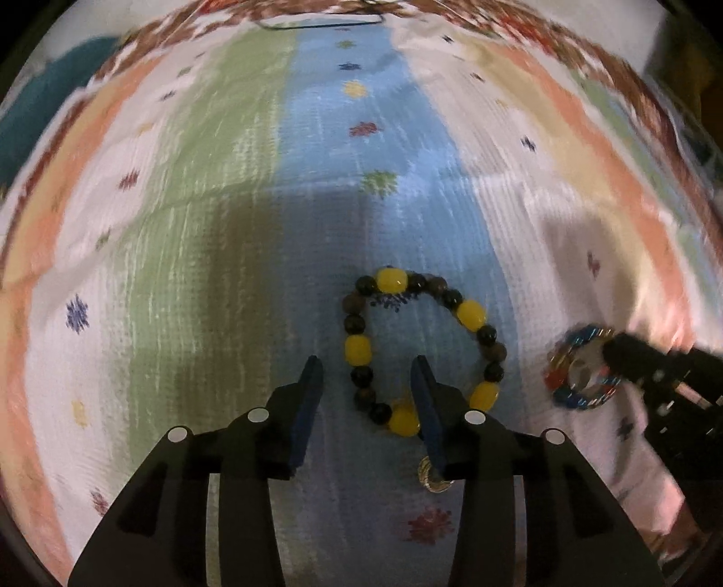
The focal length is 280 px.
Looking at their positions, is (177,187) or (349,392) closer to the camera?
(349,392)

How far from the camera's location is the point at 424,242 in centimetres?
13.5

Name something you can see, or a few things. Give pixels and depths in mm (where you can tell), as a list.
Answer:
- small gold ring (433,484)
- striped cloth (253,253): 126 mm

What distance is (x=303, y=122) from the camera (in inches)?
6.32

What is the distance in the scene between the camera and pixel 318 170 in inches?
5.71

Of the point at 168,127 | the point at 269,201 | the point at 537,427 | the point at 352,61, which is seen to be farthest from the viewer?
the point at 352,61

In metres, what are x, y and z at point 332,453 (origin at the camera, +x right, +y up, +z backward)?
(-0.014, -0.064, -0.101)

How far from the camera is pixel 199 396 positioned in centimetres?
10.1

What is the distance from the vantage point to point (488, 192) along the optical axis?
5.81 inches

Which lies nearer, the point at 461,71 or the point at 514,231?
the point at 514,231

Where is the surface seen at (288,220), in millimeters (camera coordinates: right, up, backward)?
(-39, 39, -132)

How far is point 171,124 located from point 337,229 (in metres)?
0.189

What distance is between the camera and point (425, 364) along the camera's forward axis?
105mm

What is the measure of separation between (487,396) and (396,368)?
0.044 meters

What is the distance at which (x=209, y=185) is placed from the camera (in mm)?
138

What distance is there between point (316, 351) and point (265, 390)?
28mm

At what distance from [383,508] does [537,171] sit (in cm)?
23.0

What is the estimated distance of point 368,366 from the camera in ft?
0.378
